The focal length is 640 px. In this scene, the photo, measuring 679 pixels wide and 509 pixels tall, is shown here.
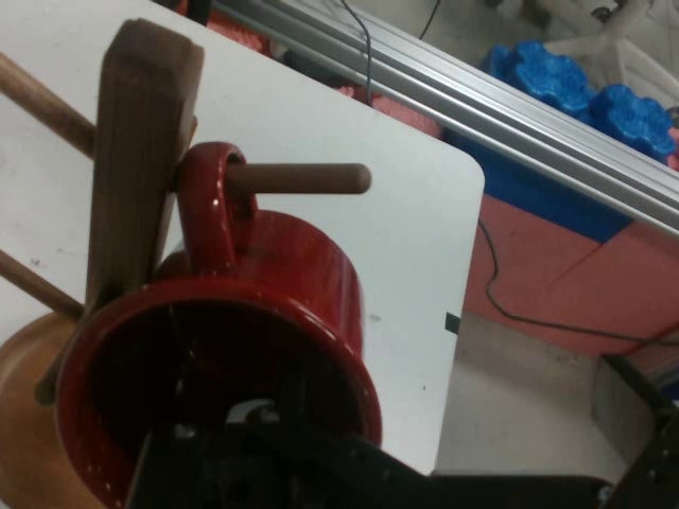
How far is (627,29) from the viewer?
172.2 cm

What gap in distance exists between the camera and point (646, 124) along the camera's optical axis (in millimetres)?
938

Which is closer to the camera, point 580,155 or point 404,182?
point 404,182

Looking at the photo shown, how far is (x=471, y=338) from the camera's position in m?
1.285

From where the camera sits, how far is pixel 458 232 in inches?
24.56

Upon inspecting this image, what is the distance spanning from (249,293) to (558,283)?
1069 millimetres

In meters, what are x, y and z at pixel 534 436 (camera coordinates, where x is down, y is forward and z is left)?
(0.344, 1.216, -0.365)

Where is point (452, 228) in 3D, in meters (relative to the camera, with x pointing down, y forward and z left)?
(-0.025, 0.625, -0.109)

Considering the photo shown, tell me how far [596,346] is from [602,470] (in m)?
0.238

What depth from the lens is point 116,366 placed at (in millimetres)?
216

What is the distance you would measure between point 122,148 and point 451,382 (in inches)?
43.43

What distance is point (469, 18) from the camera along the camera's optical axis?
187.5cm

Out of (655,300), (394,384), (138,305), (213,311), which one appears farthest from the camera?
(655,300)

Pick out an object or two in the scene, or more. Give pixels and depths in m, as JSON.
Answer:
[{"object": "upright post", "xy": [137, 147], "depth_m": 0.188}, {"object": "mug", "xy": [206, 206], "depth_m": 0.195}, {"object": "horizontal peg", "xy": [302, 179], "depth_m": 0.193}]

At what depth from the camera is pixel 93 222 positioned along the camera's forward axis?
0.220 m

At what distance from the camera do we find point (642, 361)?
1260 mm

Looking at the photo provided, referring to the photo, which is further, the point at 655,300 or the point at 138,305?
the point at 655,300
